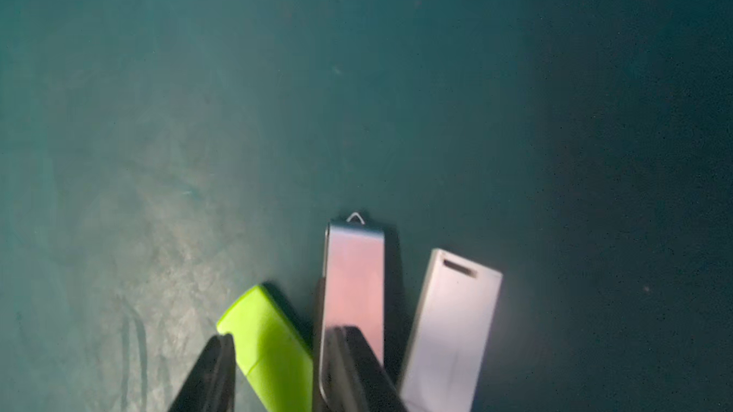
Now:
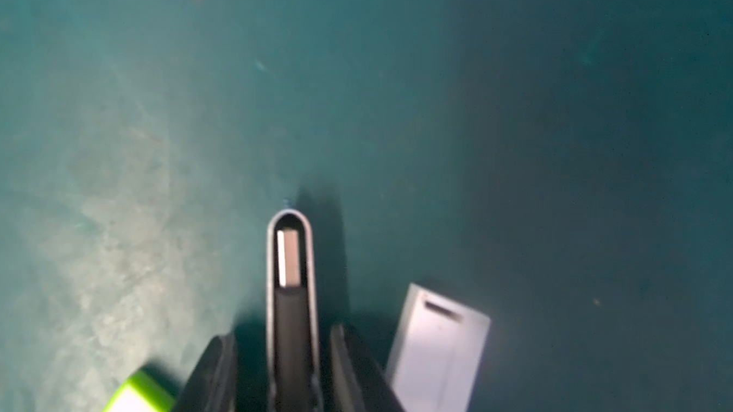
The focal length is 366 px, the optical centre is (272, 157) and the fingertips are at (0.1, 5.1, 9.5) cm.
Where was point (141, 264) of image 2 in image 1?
[234, 226]
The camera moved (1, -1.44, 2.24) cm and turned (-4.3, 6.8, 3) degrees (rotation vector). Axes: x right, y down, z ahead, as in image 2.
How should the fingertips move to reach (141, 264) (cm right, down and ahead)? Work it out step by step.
In image 1: (234, 226)
Lens distortion: small
With the camera's turn undone = (234, 226) rotated by (4.3, -6.8, -3) degrees = (193, 202)
Shift in y = 202 - 264 = -62 px
Pixels from centre = 202 - 157 = 45 px
Depth = (focal length * move down - pixels from centre * move ahead) / shift = (366 * (-1.44) - 45 * 2.24) / (-62) = (-527.04 - 100.8) / (-62) = -627.84 / (-62) = 10.1 cm
Right of the camera ≈ -3.6 cm
Down from the camera ≈ 2.8 cm
Offset = (right, down, depth) - fingertips = (-3.6, 2.8, 10.1) - (0.1, 5.1, 9.5) = (-3.7, -2.3, 0.6) cm
Would the fingertips close on that exact spot? no
